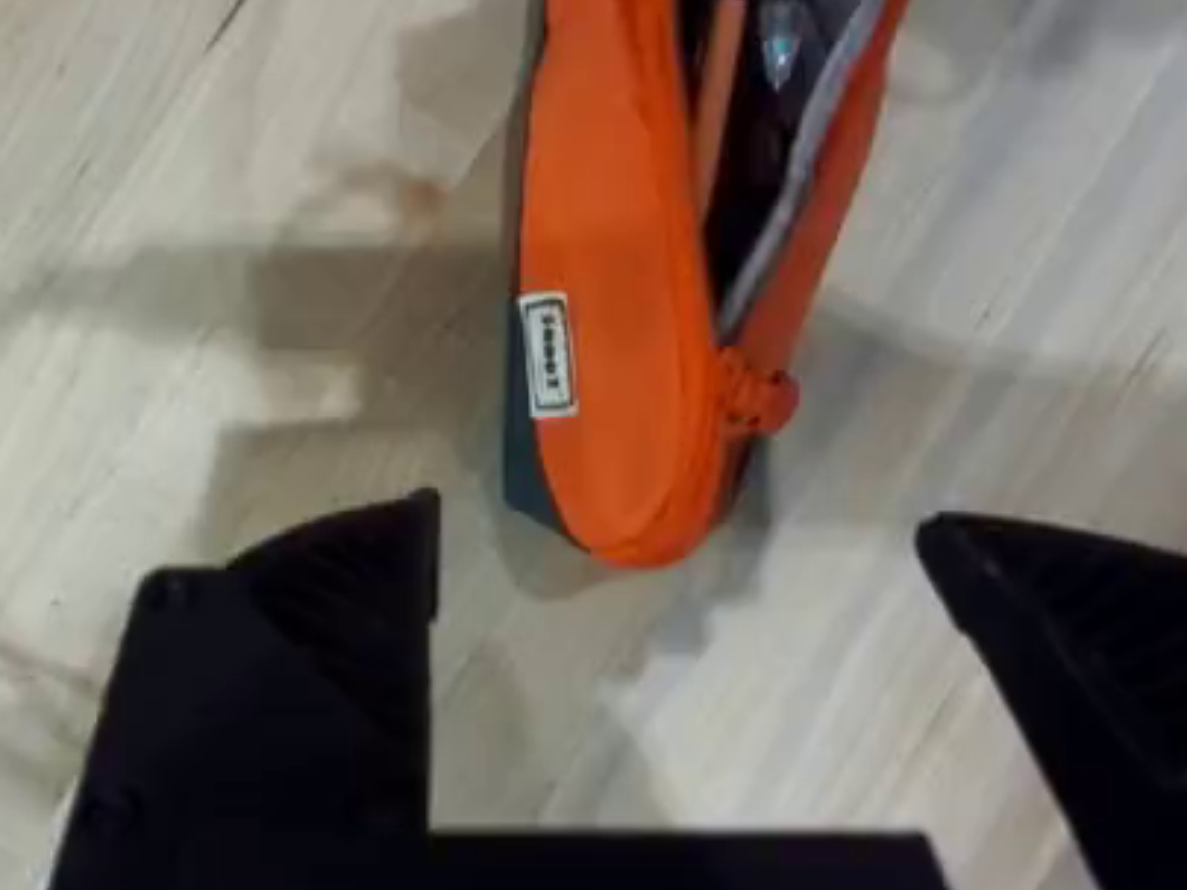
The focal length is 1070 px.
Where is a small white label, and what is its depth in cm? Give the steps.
Position in the image: (545, 306)
Edges: (542, 296), (555, 416)
Size in the image = √((555 − 542)² + (416 − 296)²) = 121 px
Actual size ≈ 3.7 cm
Distance = focal length × actual size ÷ size in the image = 1070 × 3.7 ÷ 121 = 32.7 cm
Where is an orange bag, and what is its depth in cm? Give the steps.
Position in the image: (662, 289)
Edges: (520, 204), (828, 252)
Size in the image = √((828 − 520)² + (252 − 204)²) = 312 px
Actual size ≈ 9.2 cm
Distance = focal length × actual size ÷ size in the image = 1070 × 9.2 ÷ 312 = 31.6 cm
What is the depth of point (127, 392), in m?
0.346
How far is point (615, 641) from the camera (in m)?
0.372
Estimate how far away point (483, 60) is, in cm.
35.8
